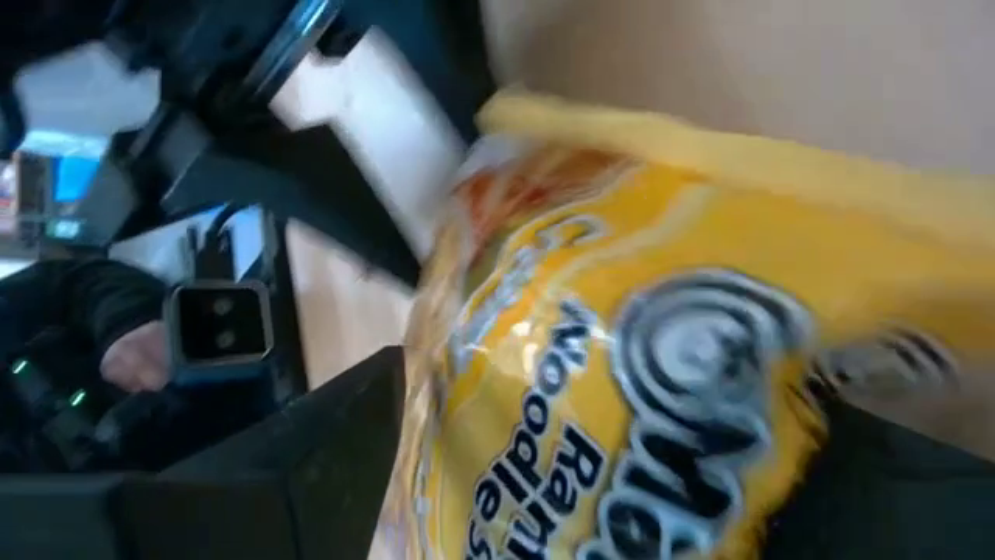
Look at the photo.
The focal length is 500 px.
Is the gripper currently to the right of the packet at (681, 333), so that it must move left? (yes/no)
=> No
